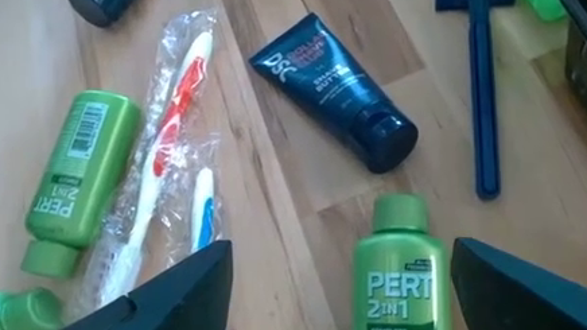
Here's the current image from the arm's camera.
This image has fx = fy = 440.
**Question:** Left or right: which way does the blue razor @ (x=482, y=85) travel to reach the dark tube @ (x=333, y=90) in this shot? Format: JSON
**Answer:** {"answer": "left"}

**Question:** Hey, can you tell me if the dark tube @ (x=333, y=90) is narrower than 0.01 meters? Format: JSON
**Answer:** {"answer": false}

